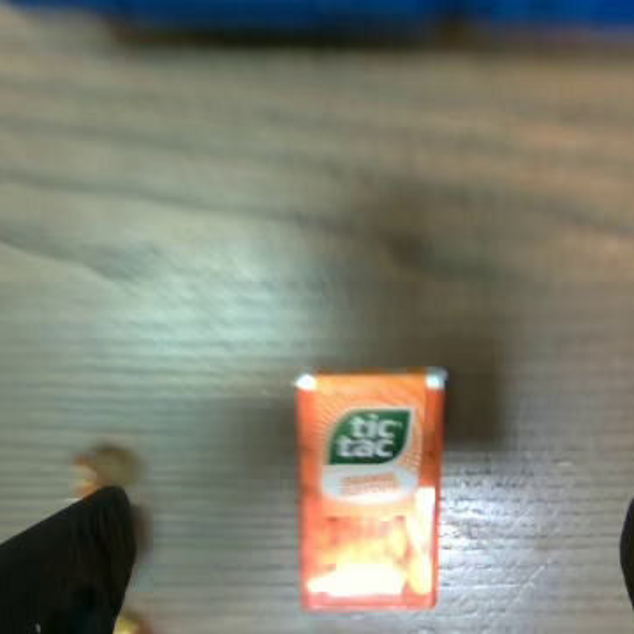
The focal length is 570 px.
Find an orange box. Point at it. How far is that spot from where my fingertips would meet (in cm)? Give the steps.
Where the fingertips would meet: at (367, 529), depth ≈ 9.6 cm
Orange box: at (368, 414), depth ≈ 14.5 cm
Ahead = object depth − fingertip depth = 14.5 − 9.6 = 4.9 cm
Right of the fingertips ≈ 0.0 cm
Down from the fingertips ≈ -1.1 cm
Distance = √(ahead² + right² + down²) = √(4.9² + 0.0² + (-1.1)²) = 5.0 cm
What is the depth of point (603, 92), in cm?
15.7
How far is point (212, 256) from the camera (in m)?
0.155
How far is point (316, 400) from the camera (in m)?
0.145
